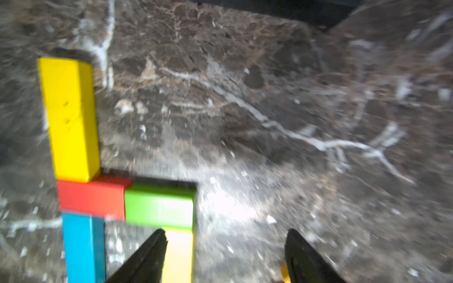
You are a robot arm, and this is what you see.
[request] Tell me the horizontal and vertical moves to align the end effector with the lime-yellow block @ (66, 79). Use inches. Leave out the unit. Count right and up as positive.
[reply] [-4.7, +3.0]
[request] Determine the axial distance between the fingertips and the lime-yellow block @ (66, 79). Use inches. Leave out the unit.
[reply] 2.5
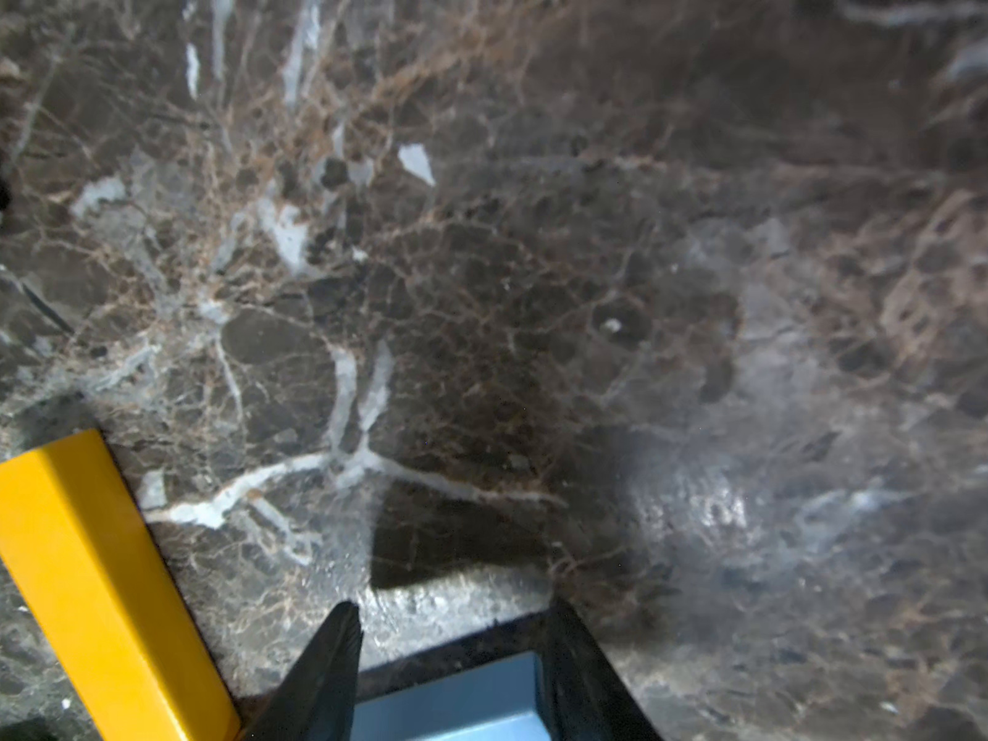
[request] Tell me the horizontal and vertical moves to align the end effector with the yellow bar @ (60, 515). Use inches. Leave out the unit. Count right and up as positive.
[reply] [-3.5, +0.7]
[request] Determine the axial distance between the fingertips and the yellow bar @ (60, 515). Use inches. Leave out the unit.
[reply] 0.3
